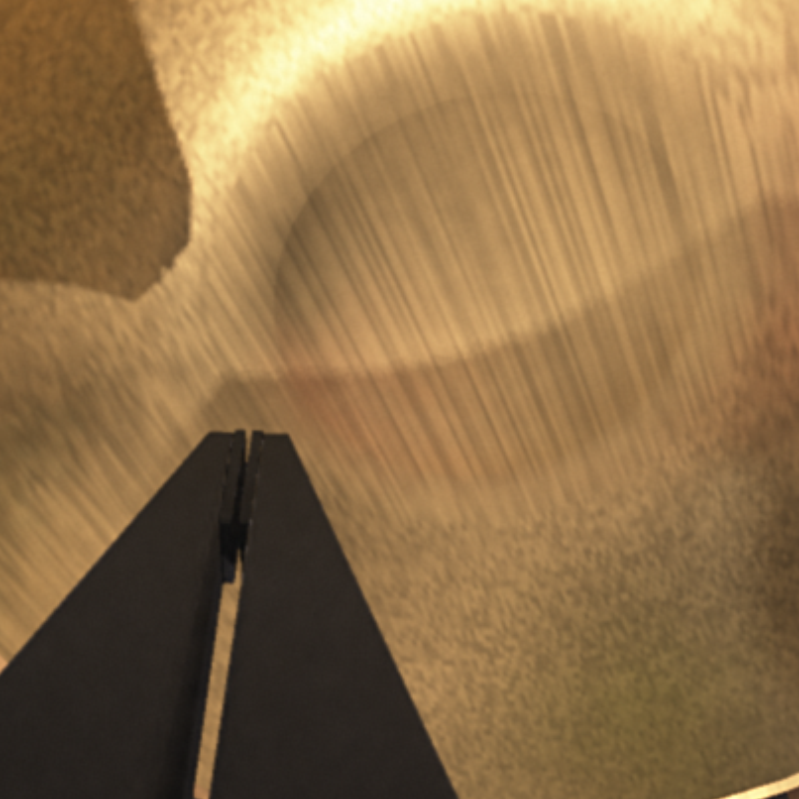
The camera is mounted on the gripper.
how far do my fingers have to go to hit the spot at pixel (577,42), each way
In inches, please.

1.8 right, 2.1 up, 0.9 forward

vertical offset of the bowl near (405,236) from the tool axis in the end effector's frame? In inches, please.

1.0 up

Please tell me how far I should go up or down in the gripper's own frame to center on the spot at pixel (421,230). In inches, please.

1.1 up

fingertips to the bowl near (405,236), forward component along the tool axis only? In inches, please. Leave out the unit.

0.8

How far to the side of the end effector does the spot at pixel (421,230) lie? In inches, please.

1.0 right

How much farther forward along the approach axis is the spot at pixel (421,230) than the fingertips? In inches, please. Leave out the unit.

0.8

My fingers vs the bowl near (405,236): how far apart, left to right? In inches, please.

0.9 right

